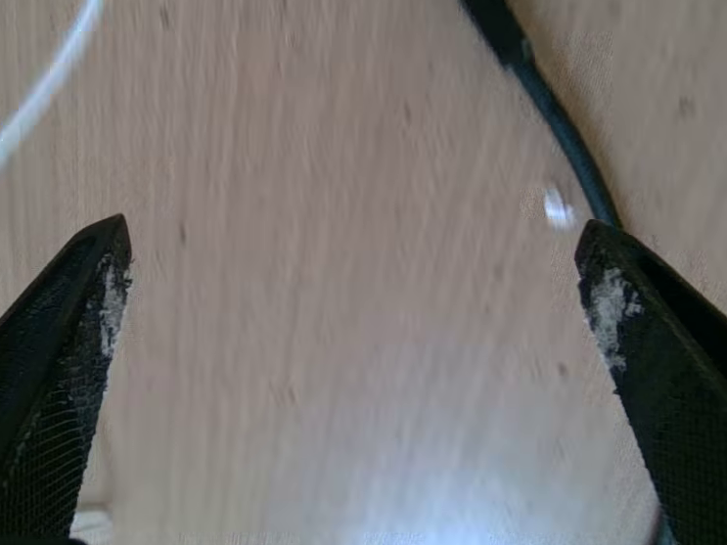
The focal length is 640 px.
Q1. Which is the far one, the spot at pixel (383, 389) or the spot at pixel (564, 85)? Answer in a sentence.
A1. That's the spot at pixel (383, 389).

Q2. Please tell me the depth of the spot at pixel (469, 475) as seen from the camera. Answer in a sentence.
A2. The depth is 20.9 cm.

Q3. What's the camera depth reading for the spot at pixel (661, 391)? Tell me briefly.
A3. About 9.8 cm.

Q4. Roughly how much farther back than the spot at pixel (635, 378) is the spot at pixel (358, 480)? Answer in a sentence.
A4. The gap is 10.8 cm.

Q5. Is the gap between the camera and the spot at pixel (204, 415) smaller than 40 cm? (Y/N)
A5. Y

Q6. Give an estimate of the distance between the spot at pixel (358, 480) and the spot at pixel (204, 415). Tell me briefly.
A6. approx 5.6 cm

